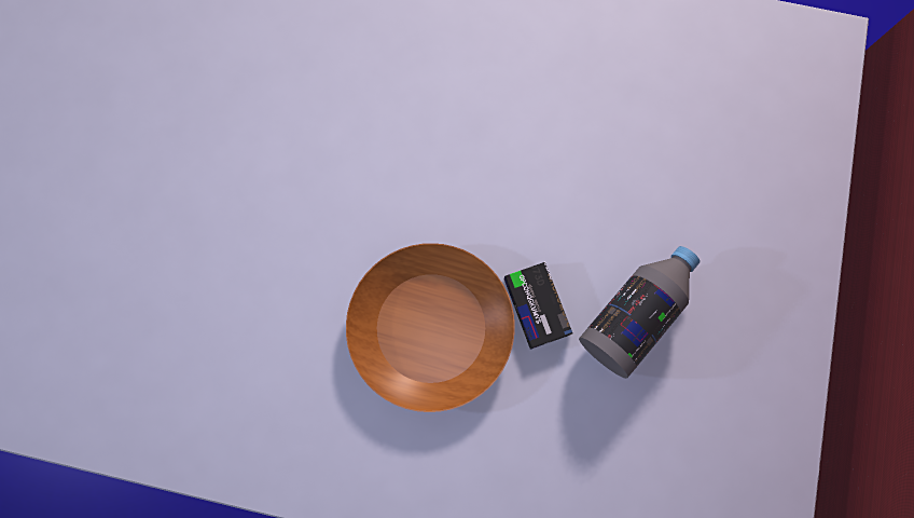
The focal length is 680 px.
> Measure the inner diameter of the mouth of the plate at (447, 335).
19.1 centimeters
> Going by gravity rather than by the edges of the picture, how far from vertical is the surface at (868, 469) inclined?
0 degrees
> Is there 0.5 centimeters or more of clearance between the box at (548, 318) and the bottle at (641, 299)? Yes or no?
yes
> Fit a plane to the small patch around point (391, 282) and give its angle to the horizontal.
34 degrees
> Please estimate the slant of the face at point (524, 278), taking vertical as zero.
90 degrees
